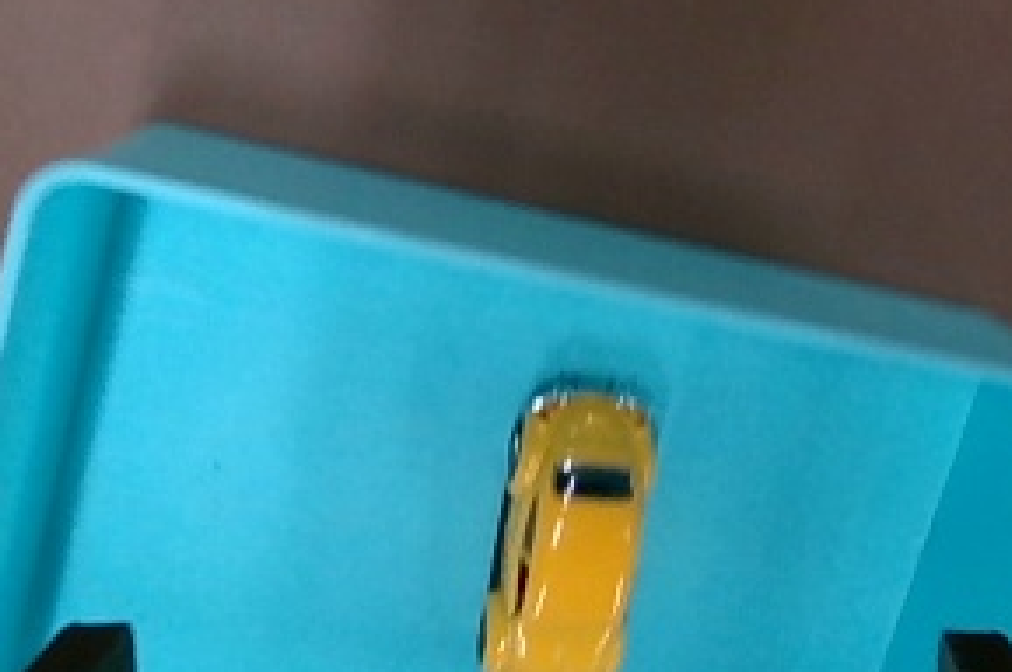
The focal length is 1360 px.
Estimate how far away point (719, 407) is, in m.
0.466
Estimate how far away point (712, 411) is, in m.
0.466
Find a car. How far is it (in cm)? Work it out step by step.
Location: (565, 540)
Endpoints: (497, 529), (639, 551)
Size in the image = √((639 − 497)² + (551 − 529)²) = 144 px
True size ≈ 4.8 cm
Distance = focal length × true size ÷ size in the image = 1360 × 4.8 ÷ 144 = 45.3 cm
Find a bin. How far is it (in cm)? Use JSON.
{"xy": [253, 460], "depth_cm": 43.9}
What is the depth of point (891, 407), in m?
0.478
